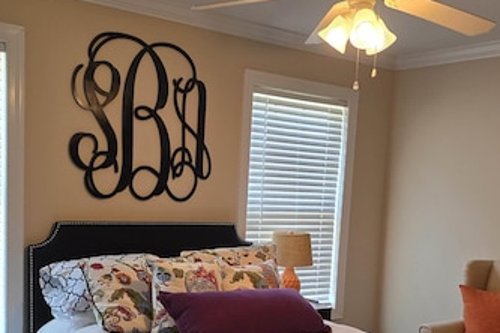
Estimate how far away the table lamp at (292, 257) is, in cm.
408.6
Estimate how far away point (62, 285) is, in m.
3.363
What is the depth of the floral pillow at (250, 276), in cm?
347.9
